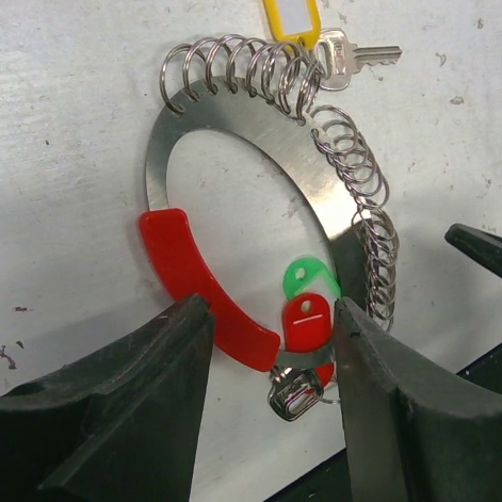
What's the approach distance from the fingertips to the red-tagged key located at (305, 314)? Answer in a sentence. Answer: Along the gripper's pointing direction, the red-tagged key located at (305, 314) lies ahead of the fingertips by 26 millimeters.
What's the approach distance from the fingertips to the silver key located at (345, 60)? Answer in a sentence. Answer: Along the gripper's pointing direction, the silver key located at (345, 60) lies ahead of the fingertips by 112 millimeters.
What's the approach distance from the fingertips to the yellow-tagged key located at (292, 12)? Answer in a sentence. Answer: Along the gripper's pointing direction, the yellow-tagged key located at (292, 12) lies ahead of the fingertips by 110 millimeters.
What's the approach distance from the fingertips to the green tag? Answer in a sentence. Answer: Along the gripper's pointing direction, the green tag lies ahead of the fingertips by 43 millimeters.
How far is the silver key located at (345, 60) displaced sideways from the gripper fingers? Answer in a sentence. Answer: Centering the tool tip on the silver key located at (345, 60) calls for a sideways translation of 30 millimeters right.
